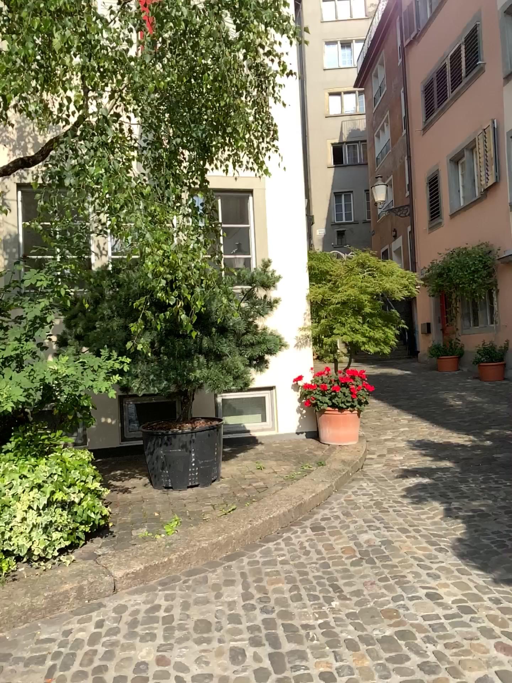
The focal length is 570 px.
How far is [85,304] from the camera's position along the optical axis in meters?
4.43

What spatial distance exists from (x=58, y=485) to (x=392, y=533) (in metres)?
2.19

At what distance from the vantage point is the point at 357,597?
2.95 m

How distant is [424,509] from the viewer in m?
4.31

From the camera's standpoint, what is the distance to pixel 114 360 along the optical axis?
13.7ft

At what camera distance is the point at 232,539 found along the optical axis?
3.77 meters

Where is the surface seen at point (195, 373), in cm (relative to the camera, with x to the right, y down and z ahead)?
(-50, 27, 455)

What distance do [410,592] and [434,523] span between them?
1.15 m

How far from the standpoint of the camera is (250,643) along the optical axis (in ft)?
8.45

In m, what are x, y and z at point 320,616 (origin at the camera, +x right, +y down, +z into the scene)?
(0.31, 1.35, 2.78)

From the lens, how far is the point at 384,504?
4465 millimetres

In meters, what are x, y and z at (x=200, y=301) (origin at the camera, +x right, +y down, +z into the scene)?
(-0.38, -0.26, 3.83)

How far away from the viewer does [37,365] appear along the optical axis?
3.69 meters

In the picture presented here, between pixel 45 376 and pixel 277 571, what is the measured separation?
6.20 feet

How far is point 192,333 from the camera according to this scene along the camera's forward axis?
4.53 metres
